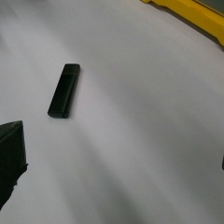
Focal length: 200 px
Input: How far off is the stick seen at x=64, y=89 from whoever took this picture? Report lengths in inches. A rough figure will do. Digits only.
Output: 7
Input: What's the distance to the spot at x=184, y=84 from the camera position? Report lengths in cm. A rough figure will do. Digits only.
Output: 19
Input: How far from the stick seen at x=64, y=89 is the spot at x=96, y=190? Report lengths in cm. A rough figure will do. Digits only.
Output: 9
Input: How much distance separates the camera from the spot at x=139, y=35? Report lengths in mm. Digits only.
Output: 236
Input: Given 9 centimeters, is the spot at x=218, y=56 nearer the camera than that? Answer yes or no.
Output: no
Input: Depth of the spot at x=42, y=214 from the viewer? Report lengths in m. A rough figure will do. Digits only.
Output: 0.14
